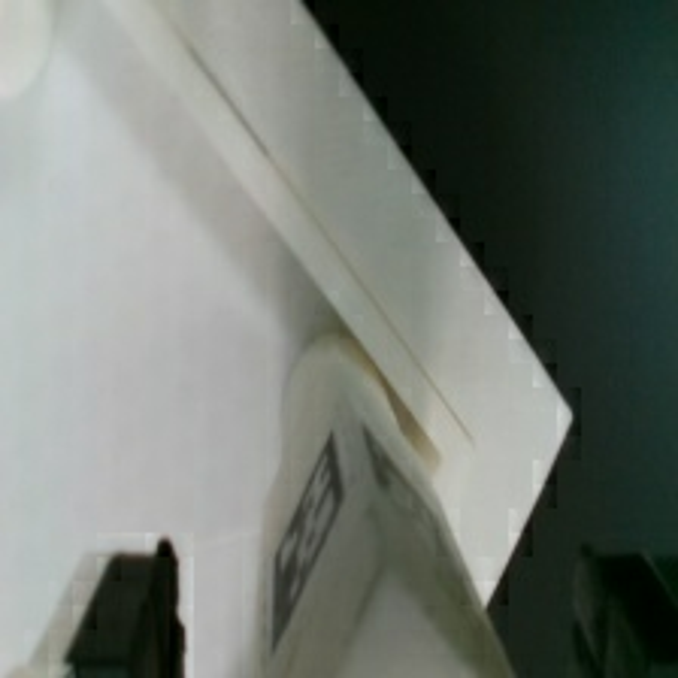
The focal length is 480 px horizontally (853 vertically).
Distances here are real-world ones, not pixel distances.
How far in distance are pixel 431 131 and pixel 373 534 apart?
97 mm

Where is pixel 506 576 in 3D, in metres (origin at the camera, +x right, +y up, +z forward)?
(0.057, -0.048, 0.169)

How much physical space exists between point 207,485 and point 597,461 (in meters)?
0.13

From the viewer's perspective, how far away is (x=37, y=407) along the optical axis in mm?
140

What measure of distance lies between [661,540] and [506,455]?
8.8 centimetres

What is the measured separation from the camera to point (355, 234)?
118 mm

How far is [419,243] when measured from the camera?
12.0cm

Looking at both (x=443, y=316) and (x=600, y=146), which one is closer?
(x=443, y=316)

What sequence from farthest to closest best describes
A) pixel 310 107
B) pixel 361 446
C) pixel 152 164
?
1. pixel 152 164
2. pixel 310 107
3. pixel 361 446

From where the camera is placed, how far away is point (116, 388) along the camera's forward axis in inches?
5.61

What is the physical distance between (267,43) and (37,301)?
0.08 m

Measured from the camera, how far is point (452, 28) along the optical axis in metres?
0.14

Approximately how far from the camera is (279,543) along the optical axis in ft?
0.32

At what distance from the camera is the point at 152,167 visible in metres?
0.14

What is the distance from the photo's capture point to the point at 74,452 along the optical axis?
0.14 m

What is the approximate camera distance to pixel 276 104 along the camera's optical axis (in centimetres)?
11.2

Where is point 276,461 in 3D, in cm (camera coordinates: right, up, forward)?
(-2.1, -2.3, 15.2)

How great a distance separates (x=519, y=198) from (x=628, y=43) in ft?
0.14

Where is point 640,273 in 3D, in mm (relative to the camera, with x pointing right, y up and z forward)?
(100, 11, 162)

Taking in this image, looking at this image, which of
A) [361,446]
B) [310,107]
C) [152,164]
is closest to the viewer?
[361,446]

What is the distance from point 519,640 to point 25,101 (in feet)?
0.60

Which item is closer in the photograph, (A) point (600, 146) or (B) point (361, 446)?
(B) point (361, 446)
